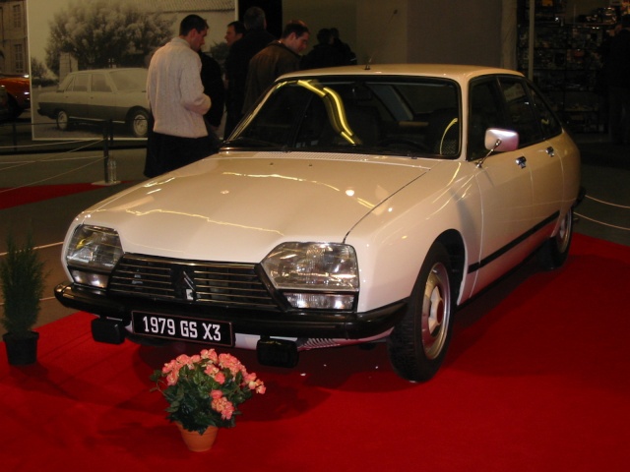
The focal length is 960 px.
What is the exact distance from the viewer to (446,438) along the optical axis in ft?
12.9

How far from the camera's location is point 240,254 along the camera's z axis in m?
4.07

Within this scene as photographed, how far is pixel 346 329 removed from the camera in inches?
157

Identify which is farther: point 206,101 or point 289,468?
point 206,101

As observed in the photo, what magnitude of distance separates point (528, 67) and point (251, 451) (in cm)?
1225

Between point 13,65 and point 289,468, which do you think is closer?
point 289,468

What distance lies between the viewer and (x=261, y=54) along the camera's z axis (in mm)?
8016

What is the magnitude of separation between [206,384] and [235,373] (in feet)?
0.55

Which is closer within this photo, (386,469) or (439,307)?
(386,469)

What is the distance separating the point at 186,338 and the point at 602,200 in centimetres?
714

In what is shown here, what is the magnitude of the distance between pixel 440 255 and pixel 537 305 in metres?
1.71

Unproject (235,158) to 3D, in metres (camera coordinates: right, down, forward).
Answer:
(-0.45, -0.44, 5.45)

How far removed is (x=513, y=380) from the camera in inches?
184

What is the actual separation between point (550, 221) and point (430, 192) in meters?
2.03

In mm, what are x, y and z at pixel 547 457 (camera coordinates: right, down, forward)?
(904, 862, 3742)

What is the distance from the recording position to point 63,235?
27.9 feet

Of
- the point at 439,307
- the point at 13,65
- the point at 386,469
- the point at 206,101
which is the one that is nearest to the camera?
the point at 386,469

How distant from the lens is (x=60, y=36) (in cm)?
1452

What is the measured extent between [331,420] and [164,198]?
1366 mm

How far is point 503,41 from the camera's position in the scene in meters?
15.6

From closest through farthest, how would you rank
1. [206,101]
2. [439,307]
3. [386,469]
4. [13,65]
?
[386,469] < [439,307] < [206,101] < [13,65]

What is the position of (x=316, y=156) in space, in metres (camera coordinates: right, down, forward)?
(0.01, -0.43, 5.24)

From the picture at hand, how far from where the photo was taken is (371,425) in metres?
4.09
